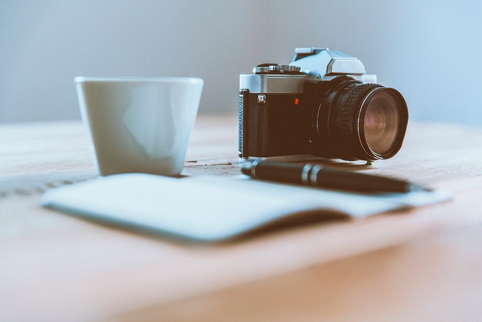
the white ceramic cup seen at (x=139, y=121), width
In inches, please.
~3.1 inches
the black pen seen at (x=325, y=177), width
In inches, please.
~0.5 inches
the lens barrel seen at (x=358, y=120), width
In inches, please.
~2.5 inches
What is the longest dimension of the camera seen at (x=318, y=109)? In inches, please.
~5.5 inches
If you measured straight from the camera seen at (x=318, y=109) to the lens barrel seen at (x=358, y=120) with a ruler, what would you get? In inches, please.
~2.0 inches
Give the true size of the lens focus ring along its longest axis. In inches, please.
~2.3 inches
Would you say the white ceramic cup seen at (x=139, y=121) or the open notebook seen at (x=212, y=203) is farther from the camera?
the white ceramic cup
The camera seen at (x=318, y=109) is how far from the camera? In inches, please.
~27.0 inches
